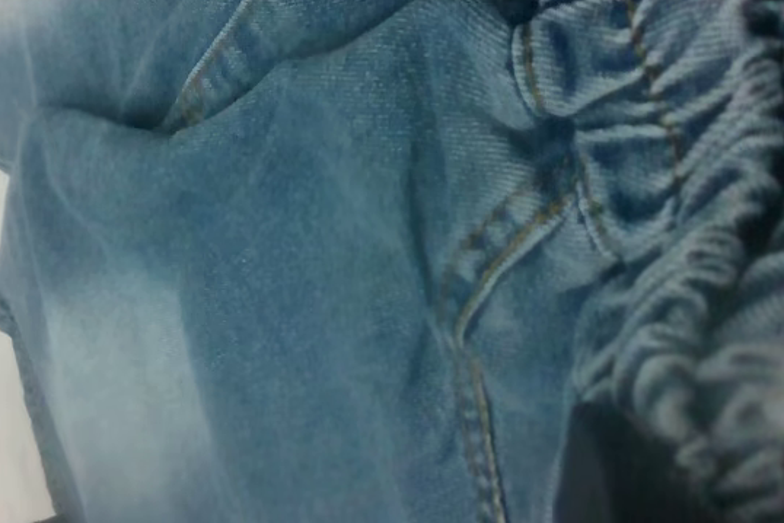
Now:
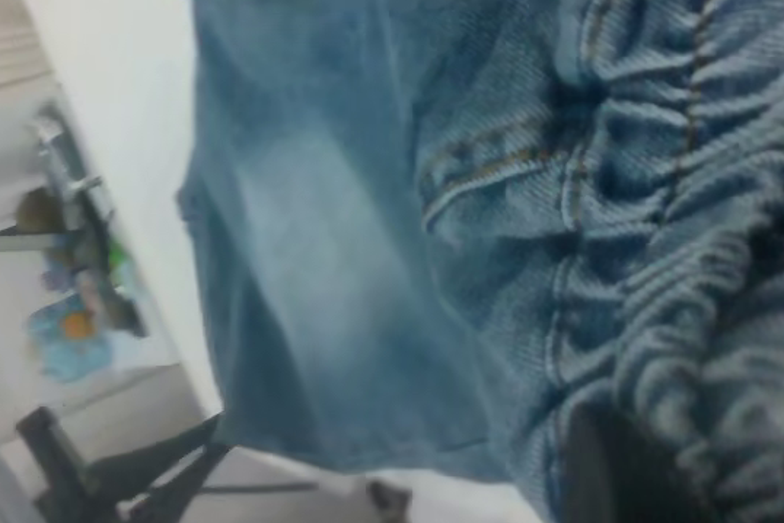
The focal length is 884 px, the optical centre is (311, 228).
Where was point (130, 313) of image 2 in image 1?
out of view
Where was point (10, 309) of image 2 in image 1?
out of view
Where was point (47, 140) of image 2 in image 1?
out of view
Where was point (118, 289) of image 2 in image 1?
out of view
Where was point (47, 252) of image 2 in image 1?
out of view
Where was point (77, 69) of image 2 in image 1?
out of view
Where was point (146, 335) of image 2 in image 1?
out of view
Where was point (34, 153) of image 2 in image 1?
out of view
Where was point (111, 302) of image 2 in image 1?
out of view
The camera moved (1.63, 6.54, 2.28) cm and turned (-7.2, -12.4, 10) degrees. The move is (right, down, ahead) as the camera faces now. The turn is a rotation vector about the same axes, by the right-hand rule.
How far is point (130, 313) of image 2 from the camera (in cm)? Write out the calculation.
Match in image 1: out of view, so can't triangulate
Depth ~ 214.8 cm
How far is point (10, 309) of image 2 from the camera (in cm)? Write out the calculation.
Match in image 1: out of view, so can't triangulate
Depth ~ 349.5 cm
